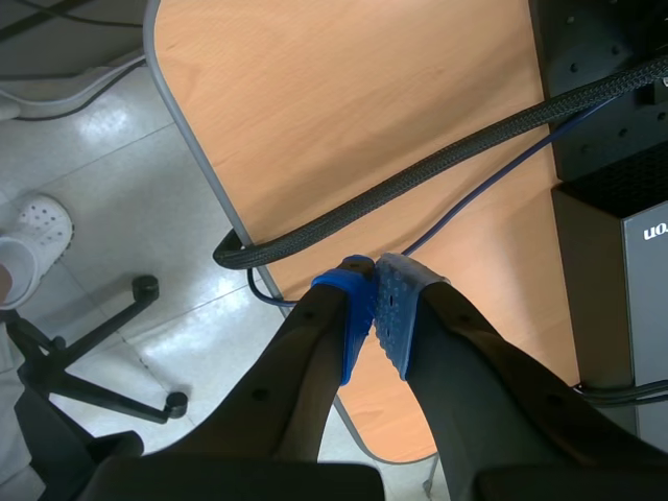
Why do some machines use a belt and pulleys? A belt and pulleys carry turning motion from one shaft to another, and can change its speed.
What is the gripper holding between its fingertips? Nothing can be seen held between the fingertips, which look closed against each other.
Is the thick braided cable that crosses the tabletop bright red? No, the thick braided cable crossing the tabletop is black.
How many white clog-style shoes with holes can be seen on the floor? One white shoe with holes can be seen on the floor.
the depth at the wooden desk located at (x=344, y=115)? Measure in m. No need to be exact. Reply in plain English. Roughly 0.28 m from the viewpoint.
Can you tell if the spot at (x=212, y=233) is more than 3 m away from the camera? Nope.
